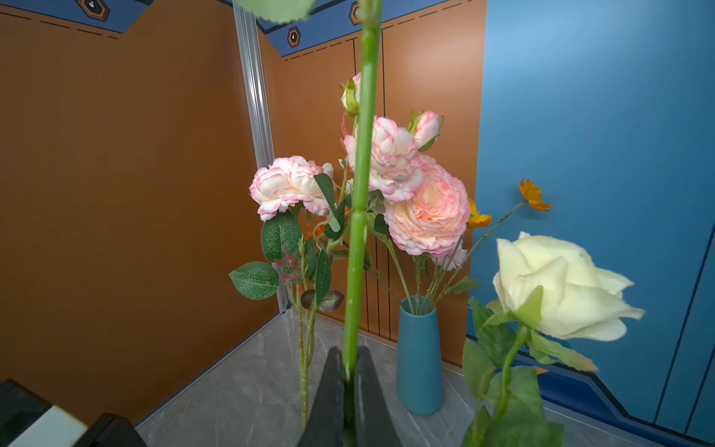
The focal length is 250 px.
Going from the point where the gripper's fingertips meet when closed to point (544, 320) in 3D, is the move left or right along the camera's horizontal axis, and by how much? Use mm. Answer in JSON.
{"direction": "right", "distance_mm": 127}

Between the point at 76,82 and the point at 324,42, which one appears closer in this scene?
the point at 76,82

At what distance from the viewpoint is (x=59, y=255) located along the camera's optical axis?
0.461 meters

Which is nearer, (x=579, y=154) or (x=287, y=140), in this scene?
(x=579, y=154)

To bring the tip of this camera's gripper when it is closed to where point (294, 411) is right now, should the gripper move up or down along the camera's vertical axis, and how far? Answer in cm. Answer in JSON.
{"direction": "down", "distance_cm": 34.8}

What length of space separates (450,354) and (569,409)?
0.782ft

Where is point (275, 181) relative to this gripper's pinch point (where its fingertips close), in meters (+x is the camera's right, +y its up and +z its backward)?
(-0.059, 0.077, -0.110)

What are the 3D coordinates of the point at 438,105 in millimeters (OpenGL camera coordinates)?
(188, 217, -527)

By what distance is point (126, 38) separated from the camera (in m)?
0.513

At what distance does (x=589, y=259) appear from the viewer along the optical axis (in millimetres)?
151

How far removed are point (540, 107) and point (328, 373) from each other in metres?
0.547

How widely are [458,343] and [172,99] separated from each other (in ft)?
2.944

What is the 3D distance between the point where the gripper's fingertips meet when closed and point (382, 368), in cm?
62.8

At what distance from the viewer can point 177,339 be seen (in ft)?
2.133

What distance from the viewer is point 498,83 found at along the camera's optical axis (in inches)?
18.24

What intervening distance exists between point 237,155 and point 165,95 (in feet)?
0.699

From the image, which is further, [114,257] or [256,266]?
[114,257]

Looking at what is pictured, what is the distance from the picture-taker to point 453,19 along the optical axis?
47.6 cm

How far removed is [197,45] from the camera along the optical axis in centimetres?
63.0

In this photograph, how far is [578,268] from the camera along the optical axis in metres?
0.152

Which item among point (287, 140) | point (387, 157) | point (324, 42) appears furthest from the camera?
point (287, 140)

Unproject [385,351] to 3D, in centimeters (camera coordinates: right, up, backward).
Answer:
(10.0, -34.7, -68.7)

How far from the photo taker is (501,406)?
6.56 inches

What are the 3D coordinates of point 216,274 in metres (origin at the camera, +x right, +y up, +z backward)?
(-0.383, -0.158, -0.724)

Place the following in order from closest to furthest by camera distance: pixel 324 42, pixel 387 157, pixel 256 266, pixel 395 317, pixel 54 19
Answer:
pixel 387 157, pixel 256 266, pixel 54 19, pixel 324 42, pixel 395 317

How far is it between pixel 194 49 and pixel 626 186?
931mm

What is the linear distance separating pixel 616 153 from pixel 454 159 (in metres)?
0.247
